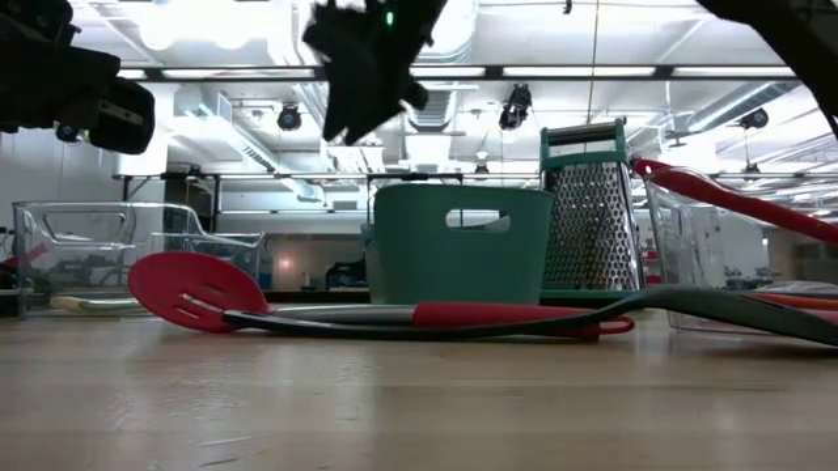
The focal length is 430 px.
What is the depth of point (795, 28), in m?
0.377
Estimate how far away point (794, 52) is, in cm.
39.1
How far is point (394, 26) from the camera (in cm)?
40.9
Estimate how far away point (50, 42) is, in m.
0.344
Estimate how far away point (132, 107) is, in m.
0.402
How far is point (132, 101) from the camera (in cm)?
40.2
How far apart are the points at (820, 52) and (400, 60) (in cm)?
37.3
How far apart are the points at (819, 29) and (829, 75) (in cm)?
4.1
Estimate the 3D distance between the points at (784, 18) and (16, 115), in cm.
63.8
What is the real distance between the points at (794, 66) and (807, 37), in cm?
3.2
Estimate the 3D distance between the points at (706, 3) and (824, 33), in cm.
10.2
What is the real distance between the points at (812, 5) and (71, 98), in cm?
60.6
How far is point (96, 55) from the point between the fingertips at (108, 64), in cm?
0.8
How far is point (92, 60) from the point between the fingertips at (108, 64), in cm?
0.9
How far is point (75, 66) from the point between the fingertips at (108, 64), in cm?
1.9
